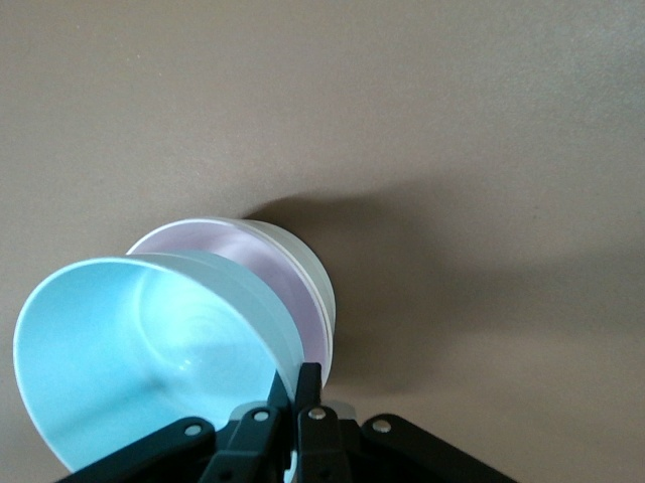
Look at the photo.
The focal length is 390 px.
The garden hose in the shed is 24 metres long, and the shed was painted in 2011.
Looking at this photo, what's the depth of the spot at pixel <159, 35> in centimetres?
21.7 cm.
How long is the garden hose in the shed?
24 metres
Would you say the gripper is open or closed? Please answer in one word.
Closed
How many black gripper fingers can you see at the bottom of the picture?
Two fingers
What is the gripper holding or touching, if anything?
It is gripping the rim of a light blue cup.
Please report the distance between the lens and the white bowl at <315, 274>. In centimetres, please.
20.0 cm.
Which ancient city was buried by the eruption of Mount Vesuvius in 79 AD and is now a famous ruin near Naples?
Pompeii
